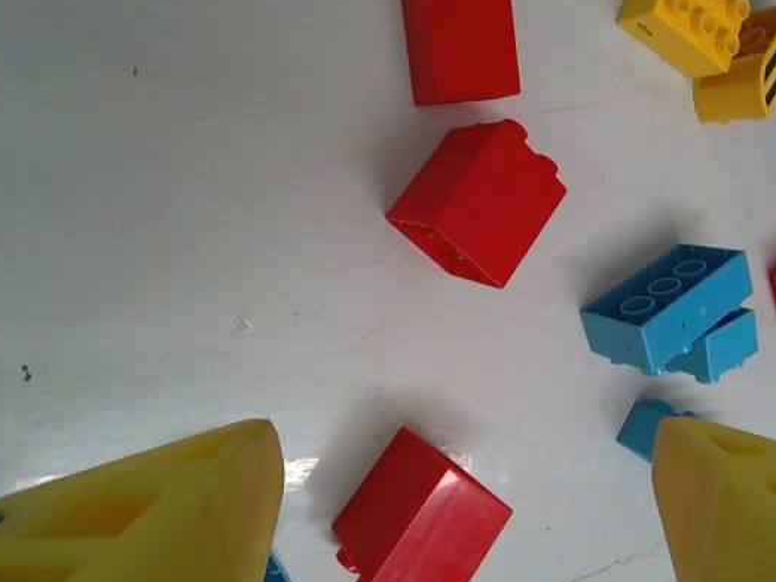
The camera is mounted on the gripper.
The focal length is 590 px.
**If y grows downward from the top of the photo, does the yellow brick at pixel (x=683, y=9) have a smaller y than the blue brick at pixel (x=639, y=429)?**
Yes

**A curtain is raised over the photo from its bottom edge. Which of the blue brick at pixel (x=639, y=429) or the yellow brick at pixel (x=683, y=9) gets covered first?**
The blue brick

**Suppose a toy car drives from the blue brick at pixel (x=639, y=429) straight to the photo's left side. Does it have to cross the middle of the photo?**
Yes

